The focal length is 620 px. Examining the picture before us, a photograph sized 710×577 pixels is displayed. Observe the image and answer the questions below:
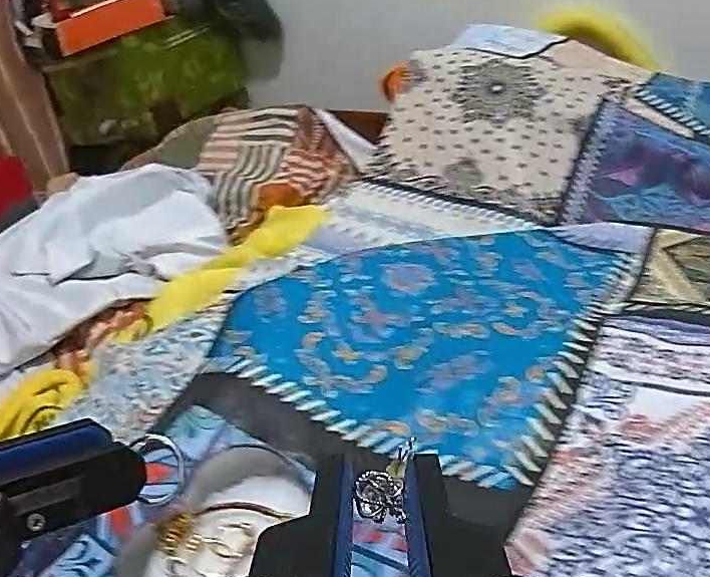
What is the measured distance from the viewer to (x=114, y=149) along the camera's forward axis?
1652 millimetres

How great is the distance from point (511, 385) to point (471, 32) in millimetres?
606

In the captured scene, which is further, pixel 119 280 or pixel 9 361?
pixel 119 280

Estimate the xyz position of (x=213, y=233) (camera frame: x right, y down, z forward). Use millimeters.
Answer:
(-200, -79, 861)

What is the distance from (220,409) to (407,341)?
118 millimetres

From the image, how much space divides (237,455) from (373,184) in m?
0.44

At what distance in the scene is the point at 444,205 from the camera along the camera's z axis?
61.8cm

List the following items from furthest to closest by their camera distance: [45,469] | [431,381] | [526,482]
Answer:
[431,381]
[526,482]
[45,469]

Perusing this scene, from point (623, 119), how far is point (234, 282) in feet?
1.47

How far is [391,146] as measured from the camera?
0.68 metres

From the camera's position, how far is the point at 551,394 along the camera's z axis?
0.32 m

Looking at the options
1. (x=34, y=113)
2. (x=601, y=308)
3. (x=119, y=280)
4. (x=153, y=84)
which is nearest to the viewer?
(x=601, y=308)

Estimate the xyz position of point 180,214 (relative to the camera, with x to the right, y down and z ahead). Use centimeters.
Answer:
(-27.6, -11.9, 95.1)

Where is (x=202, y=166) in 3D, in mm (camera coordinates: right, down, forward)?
(-290, -234, 1141)

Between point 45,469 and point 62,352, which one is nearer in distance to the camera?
point 45,469

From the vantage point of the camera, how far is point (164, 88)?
1539 mm

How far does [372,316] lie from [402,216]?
25.5cm

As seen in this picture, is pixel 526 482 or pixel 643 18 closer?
pixel 526 482

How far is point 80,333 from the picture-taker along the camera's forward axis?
71.5 centimetres

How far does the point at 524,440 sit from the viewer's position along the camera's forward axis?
0.30m

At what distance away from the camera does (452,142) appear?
2.099 feet

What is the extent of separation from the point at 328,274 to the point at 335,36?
4.639 feet

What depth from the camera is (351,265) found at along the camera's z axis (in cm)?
42.3
